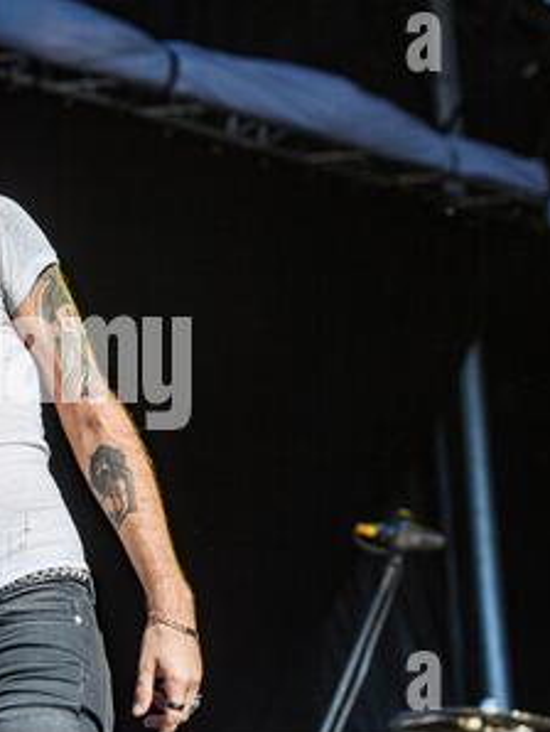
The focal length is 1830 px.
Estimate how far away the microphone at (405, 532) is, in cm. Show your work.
Edge pixels: (356, 541), (441, 533)
Actual size across the line of sight ~ 27.1 cm
Size in pixels = sqrt((441 - 356)**2 + (541 - 533)**2) = 85 px
Depth = focal length * actual size / size in pixels = 1830 * 27.1 / 85 = 583.4 cm
